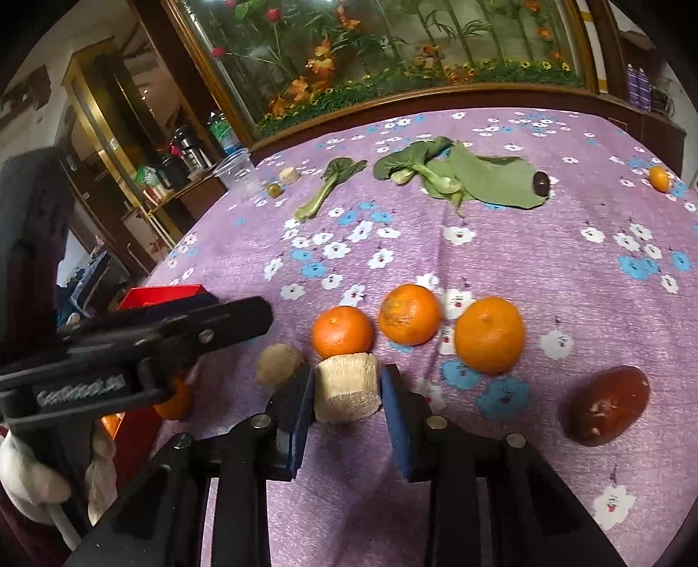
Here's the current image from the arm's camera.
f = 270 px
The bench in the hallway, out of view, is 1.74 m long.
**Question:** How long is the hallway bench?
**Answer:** The hallway bench is 1.74 m long.

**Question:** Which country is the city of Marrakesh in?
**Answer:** Marrakesh is in Morocco.

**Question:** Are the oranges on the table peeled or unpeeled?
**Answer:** Unpeeled

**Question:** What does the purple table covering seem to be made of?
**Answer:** Fabric

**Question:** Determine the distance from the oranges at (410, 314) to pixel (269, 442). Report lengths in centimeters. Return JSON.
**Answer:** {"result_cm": 8.6}

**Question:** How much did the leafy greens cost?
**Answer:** Can't tell from the photo

